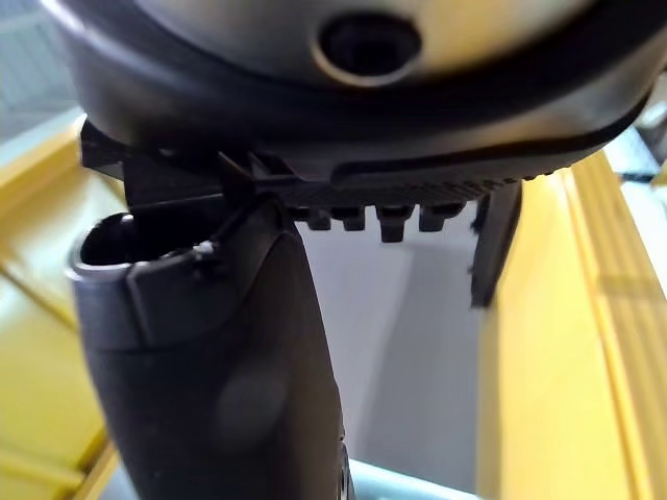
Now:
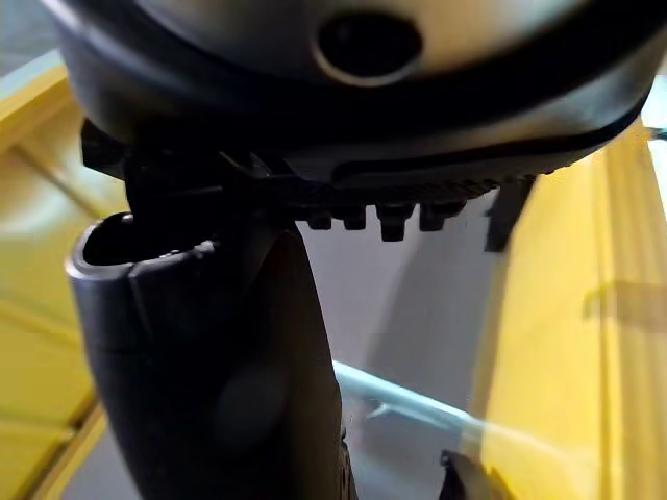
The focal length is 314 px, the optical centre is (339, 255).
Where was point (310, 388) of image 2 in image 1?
on the gripper
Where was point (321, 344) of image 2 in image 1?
on the gripper
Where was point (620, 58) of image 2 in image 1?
on the gripper
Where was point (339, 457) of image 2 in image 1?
on the gripper
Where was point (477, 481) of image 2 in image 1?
out of view
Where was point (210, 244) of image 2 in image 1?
on the gripper
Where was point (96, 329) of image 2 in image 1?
on the gripper
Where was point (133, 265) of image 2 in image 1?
on the gripper
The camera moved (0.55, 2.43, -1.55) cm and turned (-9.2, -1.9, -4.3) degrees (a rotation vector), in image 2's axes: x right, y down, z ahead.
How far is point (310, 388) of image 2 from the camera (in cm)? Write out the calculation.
In image 1: it moves with the camera, so can't triangulate
Estimated depth ≈ 6.4 cm
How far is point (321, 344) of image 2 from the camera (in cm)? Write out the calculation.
In image 1: it moves with the camera, so can't triangulate
Estimated depth ≈ 7.0 cm
